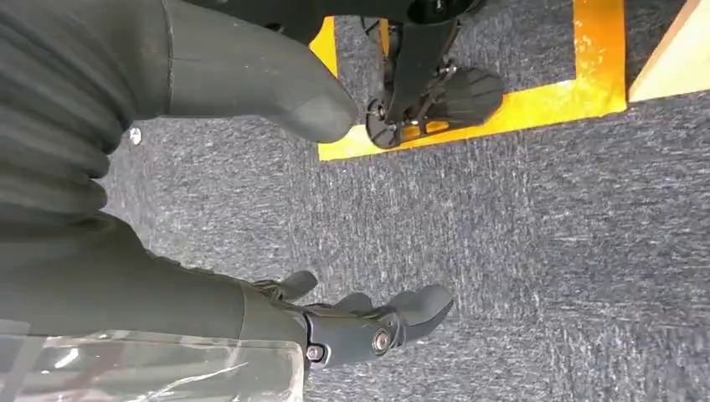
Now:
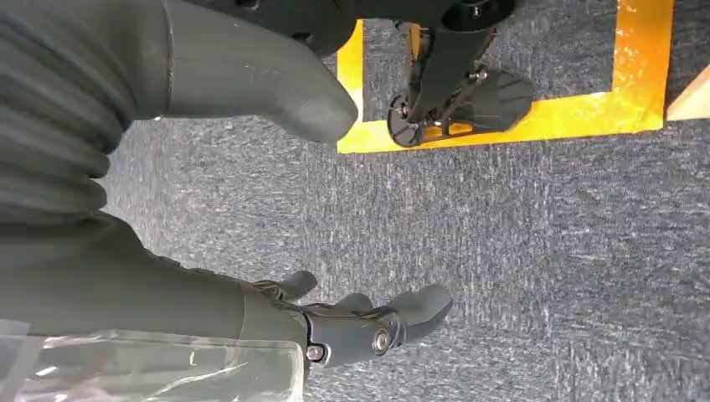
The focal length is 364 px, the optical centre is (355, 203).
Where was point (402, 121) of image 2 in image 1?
[380, 123]
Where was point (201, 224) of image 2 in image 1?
[188, 245]
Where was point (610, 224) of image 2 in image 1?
[588, 205]
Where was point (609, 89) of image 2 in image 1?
[574, 77]
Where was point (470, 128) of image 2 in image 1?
[447, 125]
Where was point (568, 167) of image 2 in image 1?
[543, 154]
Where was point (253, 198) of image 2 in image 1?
[239, 213]
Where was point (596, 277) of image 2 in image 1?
[580, 258]
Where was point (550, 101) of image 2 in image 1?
[520, 93]
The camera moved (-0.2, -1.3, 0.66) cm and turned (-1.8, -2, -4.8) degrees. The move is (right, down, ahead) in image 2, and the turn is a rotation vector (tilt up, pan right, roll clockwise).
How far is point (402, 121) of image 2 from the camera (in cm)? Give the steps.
Same point in image 1: (380, 123)
Lens distortion: small
Corrected for the turn = (380, 123) rotated by (1.8, 2, 4.8) degrees = (400, 114)
Parallax in y = 114 − 121 = -7 px, too small to triangulate
Estimated depth ≈ 61.0 cm
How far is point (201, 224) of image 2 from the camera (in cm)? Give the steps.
Same point in image 1: (188, 245)
Lens distortion: small
Corrected for the turn = (188, 245) rotated by (1.8, 2, 4.8) degrees = (201, 220)
Parallax in y = 220 − 224 = -4 px, too small to triangulate
Estimated depth ≈ 90.2 cm
